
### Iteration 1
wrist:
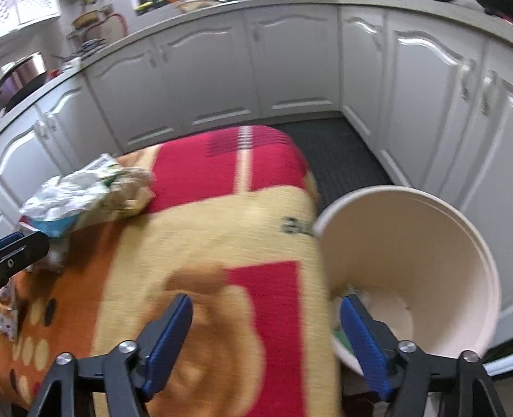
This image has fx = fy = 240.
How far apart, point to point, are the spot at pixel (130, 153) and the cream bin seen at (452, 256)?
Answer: ~63.9 inches

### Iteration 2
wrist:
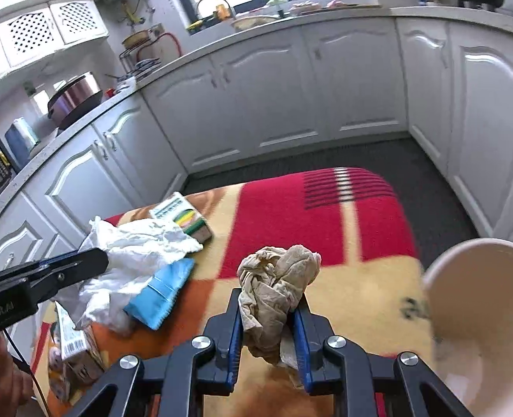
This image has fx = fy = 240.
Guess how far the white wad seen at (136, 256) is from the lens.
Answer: ~5.0 inches
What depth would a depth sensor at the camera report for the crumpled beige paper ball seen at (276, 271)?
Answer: ~4.3 inches
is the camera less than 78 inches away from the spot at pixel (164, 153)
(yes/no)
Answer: Yes

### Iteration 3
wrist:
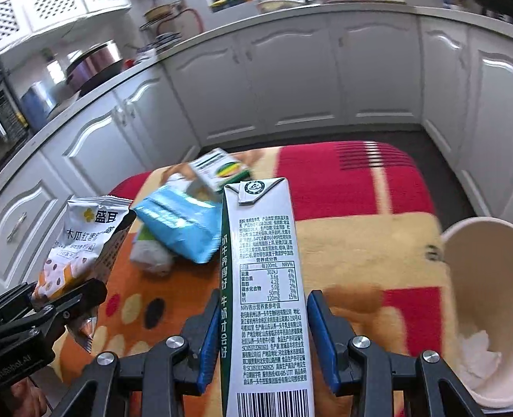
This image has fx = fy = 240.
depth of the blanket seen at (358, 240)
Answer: ~8.0 inches
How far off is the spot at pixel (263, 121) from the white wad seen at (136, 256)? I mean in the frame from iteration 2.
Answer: ~47.6 inches

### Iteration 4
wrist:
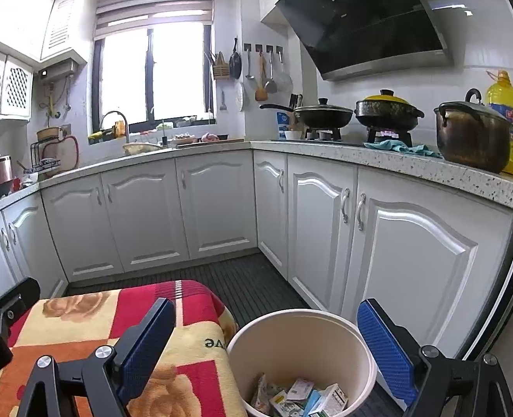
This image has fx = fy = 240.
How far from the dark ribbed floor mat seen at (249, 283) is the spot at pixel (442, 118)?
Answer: ~46.9 inches
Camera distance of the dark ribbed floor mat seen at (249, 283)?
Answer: ~50.9 inches
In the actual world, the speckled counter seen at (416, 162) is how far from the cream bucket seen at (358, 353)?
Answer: ~15.5 inches
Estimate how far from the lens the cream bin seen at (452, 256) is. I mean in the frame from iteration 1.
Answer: ~10.4 inches
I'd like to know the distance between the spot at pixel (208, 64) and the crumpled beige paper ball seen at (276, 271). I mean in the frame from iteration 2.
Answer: ~47.7 inches
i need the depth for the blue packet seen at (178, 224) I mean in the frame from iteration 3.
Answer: ~9.2 inches
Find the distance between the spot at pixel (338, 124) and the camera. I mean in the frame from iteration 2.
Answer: ~46.3 inches
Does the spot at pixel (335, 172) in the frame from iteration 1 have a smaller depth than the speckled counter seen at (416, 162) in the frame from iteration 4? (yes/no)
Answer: No
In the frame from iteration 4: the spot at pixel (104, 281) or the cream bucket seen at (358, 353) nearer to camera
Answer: The cream bucket seen at (358, 353)
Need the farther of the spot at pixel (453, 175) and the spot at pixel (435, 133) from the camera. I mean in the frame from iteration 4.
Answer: The spot at pixel (435, 133)
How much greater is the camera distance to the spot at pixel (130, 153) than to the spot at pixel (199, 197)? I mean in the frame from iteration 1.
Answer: ~44.6 inches
